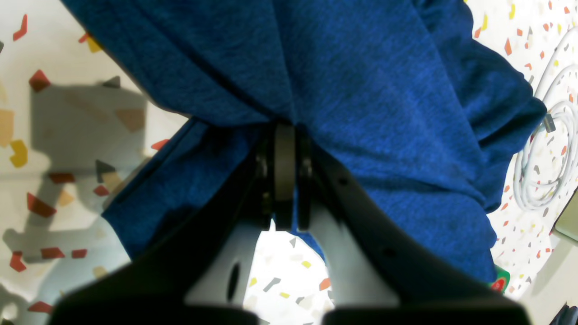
The depth of the dark navy-blue soft fabric t-shirt at column 370, row 99 is fourteen centimetres.
As the crow flies, the dark navy-blue soft fabric t-shirt at column 370, row 99 to the spot at column 267, row 236 is eleven centimetres.
From the lens, the spot at column 352, row 235 is about six centimetres away.
Ranking the spot at column 298, row 278 and the white terrazzo-flecked bench at column 54, row 135 by depth, the farther comes out as the spot at column 298, row 278.
